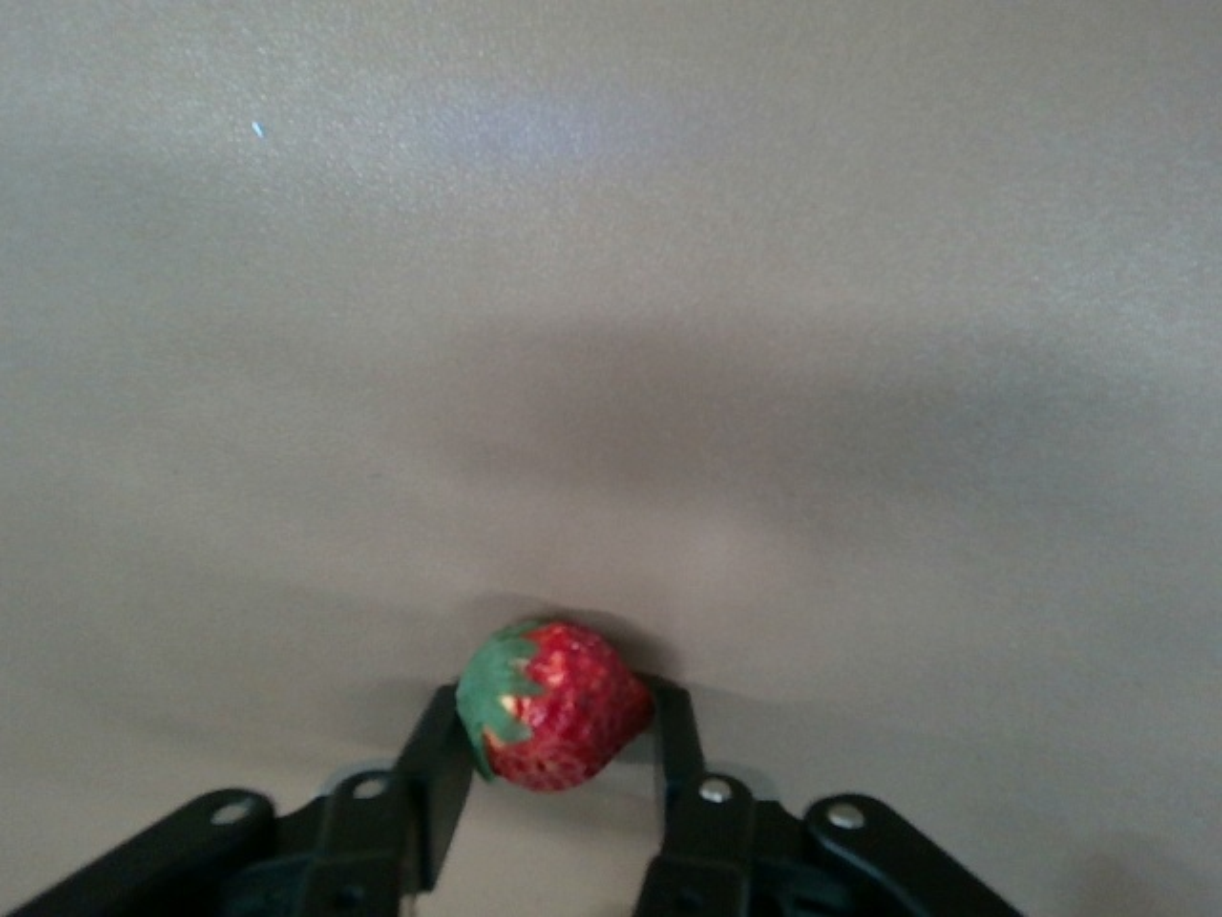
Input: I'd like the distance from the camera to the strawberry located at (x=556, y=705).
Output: 13 centimeters.
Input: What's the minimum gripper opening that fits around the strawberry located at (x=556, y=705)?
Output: 3 centimeters.
